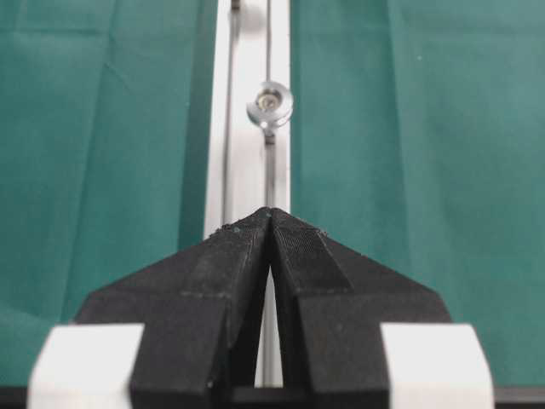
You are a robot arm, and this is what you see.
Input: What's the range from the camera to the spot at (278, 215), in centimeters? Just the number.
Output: 11.8
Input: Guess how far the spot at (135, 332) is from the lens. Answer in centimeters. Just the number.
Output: 5.7
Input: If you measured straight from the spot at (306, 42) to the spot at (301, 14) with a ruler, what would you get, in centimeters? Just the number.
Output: 3.3
